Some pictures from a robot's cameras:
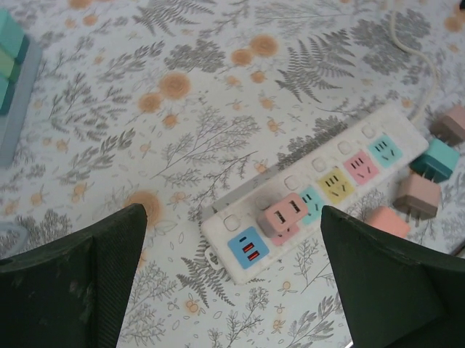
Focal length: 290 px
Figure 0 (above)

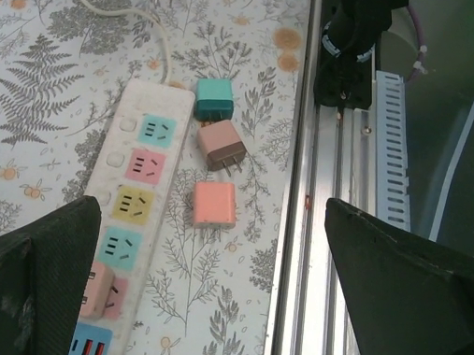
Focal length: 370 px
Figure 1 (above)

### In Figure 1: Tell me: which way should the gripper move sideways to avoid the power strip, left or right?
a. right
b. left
a. right

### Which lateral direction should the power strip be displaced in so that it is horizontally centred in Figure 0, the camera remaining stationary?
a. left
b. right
a. left

